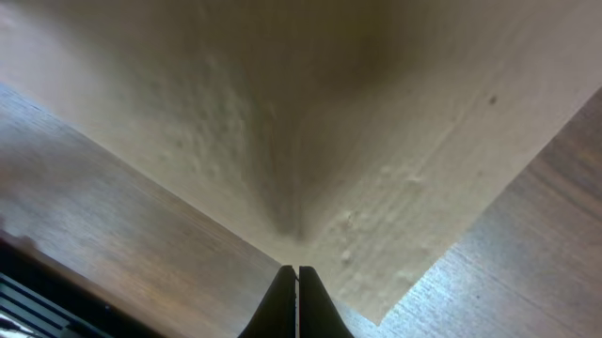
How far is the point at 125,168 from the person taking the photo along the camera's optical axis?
24.4 centimetres

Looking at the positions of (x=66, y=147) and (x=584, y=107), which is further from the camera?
(x=66, y=147)

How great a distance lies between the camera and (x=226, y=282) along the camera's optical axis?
0.265 m

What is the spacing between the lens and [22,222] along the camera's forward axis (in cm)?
28.6

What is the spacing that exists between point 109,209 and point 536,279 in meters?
0.336

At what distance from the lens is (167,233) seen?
258 mm

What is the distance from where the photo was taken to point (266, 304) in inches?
2.69

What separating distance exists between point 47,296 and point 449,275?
363mm

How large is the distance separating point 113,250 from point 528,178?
33.3 centimetres

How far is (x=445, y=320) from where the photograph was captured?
238 mm

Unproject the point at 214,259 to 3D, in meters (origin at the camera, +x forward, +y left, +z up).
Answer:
(0.259, 0.071, -0.078)

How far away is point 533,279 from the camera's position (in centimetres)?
21.3

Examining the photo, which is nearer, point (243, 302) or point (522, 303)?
point (522, 303)

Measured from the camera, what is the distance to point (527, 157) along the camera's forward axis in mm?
185

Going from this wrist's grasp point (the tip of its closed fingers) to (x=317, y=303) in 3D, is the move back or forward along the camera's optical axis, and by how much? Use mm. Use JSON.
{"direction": "back", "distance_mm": 27}

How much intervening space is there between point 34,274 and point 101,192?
134 mm

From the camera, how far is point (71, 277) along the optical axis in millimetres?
300

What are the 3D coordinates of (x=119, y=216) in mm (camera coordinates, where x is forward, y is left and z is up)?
(261, 154, -42)

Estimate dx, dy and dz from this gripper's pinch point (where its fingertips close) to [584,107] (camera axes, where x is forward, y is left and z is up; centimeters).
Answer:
(7.7, -16.3, 6.9)

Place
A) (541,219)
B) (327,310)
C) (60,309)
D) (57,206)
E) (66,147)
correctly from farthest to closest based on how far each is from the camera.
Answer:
1. (60,309)
2. (57,206)
3. (66,147)
4. (541,219)
5. (327,310)

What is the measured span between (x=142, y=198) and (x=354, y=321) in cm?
20.3

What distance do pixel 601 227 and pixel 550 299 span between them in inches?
2.42

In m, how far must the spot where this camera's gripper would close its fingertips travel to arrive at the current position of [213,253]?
0.181

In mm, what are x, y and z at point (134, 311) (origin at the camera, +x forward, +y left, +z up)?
(300, 163, -143)

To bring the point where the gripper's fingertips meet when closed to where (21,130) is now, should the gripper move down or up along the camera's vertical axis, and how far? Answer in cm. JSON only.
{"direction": "up", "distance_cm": 6.5}

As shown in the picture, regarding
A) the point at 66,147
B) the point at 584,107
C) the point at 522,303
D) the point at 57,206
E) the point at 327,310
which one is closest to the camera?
the point at 327,310

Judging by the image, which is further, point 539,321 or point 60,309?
point 60,309
